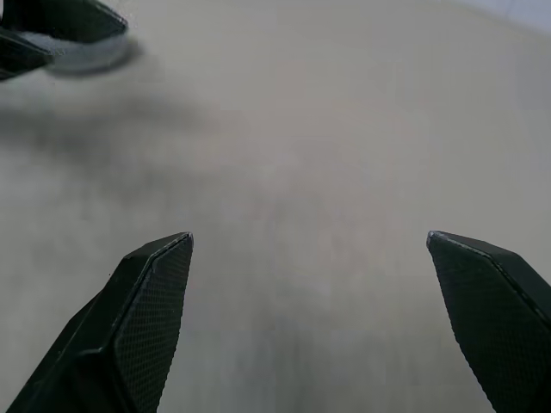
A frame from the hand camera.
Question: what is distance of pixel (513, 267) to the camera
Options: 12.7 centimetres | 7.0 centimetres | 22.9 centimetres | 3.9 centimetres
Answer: 7.0 centimetres

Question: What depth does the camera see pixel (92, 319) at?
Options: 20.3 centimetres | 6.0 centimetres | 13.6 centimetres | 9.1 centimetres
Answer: 6.0 centimetres

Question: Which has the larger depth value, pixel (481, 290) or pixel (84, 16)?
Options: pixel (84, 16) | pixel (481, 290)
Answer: pixel (84, 16)

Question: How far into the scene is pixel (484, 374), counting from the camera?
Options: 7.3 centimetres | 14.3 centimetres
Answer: 7.3 centimetres

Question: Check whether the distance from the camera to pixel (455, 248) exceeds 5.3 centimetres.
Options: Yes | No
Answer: Yes

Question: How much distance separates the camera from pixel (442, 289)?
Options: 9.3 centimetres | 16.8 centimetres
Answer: 9.3 centimetres

